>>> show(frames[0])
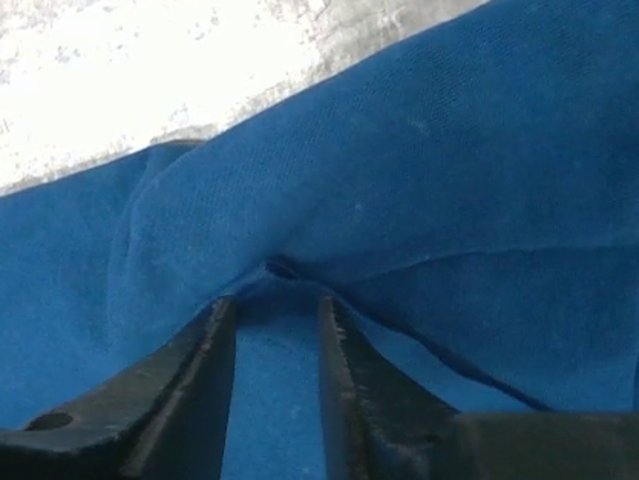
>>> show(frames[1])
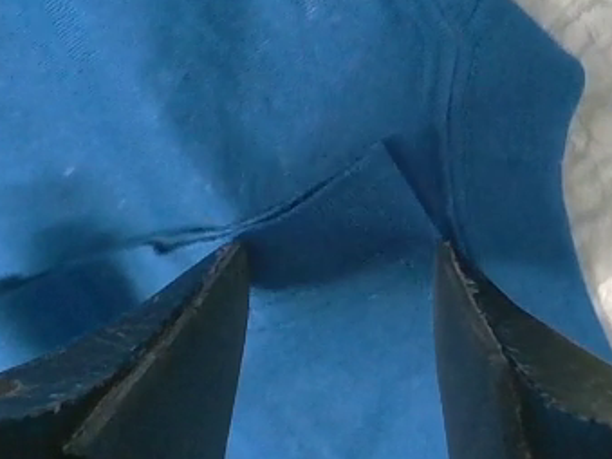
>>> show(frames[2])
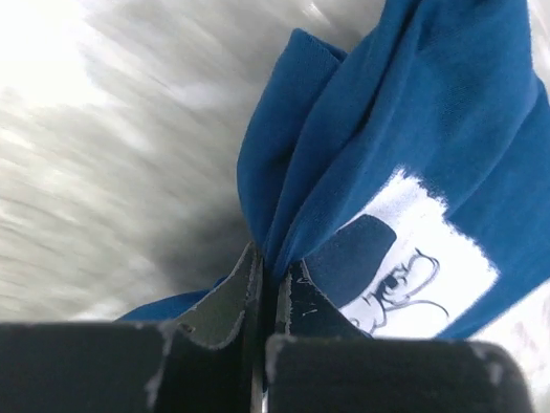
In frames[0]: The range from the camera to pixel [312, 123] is 135 mm.
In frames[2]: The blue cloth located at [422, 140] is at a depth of 169 mm.
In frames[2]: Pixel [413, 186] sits 180 mm from the camera.
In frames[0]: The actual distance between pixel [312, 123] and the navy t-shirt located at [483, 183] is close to 41 mm.
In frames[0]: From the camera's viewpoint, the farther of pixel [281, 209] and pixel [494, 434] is pixel [281, 209].
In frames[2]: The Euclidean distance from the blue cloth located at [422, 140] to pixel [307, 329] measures 119 mm.
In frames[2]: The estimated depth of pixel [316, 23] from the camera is 166 mm.
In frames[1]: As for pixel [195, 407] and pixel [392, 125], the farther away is pixel [392, 125].
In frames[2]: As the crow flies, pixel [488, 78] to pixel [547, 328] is 256 mm.
